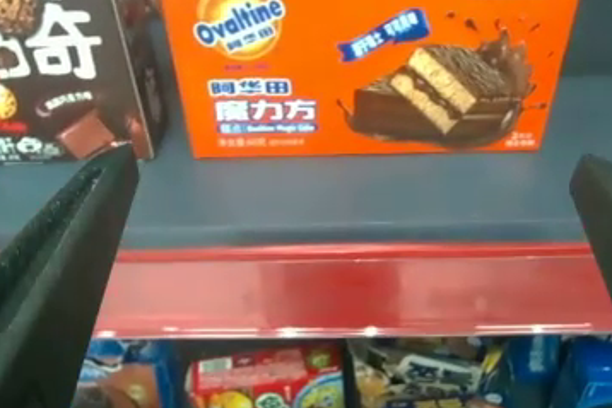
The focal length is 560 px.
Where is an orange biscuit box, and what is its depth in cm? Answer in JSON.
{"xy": [368, 38], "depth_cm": 24.4}
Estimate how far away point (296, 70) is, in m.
0.255
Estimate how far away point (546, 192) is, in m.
0.252
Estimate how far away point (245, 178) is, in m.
0.272
